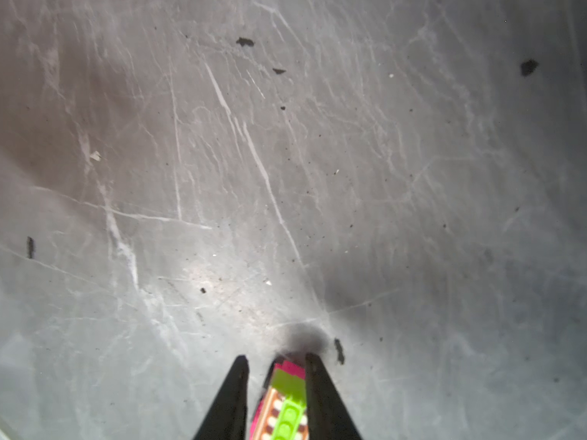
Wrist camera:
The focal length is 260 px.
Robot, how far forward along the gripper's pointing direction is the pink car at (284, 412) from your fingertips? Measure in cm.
0.6 cm
